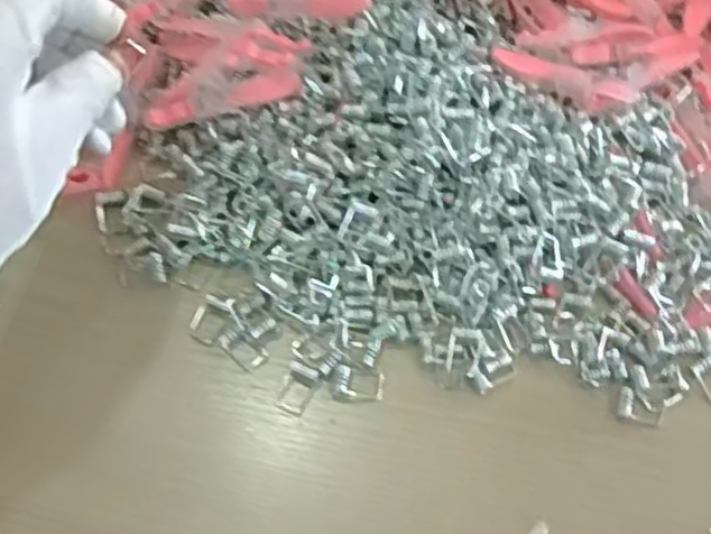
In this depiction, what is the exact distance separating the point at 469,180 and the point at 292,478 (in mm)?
163

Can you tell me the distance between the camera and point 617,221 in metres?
0.367

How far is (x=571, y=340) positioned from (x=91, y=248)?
0.239 metres

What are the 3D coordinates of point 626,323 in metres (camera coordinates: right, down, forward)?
(0.132, 0.028, 0.354)

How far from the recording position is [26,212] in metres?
0.300

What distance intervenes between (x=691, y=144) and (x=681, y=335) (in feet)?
0.358

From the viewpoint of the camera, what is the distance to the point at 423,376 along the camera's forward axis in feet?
1.160

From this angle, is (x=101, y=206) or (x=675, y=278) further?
(x=101, y=206)

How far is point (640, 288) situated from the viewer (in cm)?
35.3

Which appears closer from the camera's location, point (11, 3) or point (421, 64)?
point (11, 3)

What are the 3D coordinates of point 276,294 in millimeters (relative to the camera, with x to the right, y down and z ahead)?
(-35, 14, 374)

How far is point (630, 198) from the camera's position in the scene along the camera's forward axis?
0.373 meters

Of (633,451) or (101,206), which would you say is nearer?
(633,451)

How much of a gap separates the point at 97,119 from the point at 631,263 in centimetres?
24.8

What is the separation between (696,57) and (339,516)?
1.019 ft

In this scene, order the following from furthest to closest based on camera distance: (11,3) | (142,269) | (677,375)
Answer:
1. (142,269)
2. (677,375)
3. (11,3)

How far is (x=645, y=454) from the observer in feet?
1.074

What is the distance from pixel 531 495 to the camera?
324 millimetres

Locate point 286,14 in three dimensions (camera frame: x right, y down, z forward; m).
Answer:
(-0.033, -0.133, 0.426)

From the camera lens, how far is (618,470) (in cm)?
32.5

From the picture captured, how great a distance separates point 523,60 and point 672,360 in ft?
0.593

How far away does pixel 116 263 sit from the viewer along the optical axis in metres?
0.393

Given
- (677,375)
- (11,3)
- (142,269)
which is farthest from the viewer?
(142,269)
